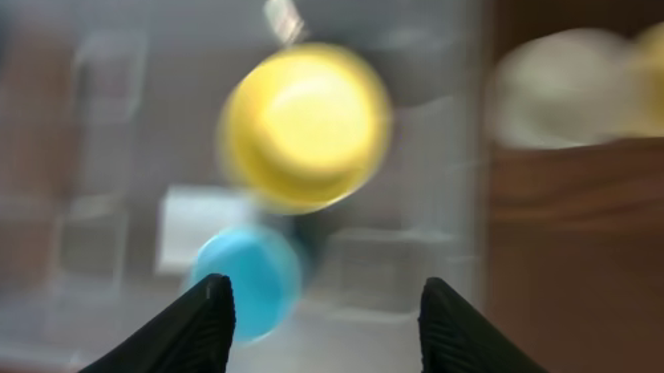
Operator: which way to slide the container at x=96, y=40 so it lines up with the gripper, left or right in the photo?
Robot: Right.
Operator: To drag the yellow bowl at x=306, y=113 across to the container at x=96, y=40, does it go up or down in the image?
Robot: Up.
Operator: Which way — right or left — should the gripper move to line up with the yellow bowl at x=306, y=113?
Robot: Left.
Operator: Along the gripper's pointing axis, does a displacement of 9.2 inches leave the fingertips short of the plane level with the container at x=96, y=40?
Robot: Yep.
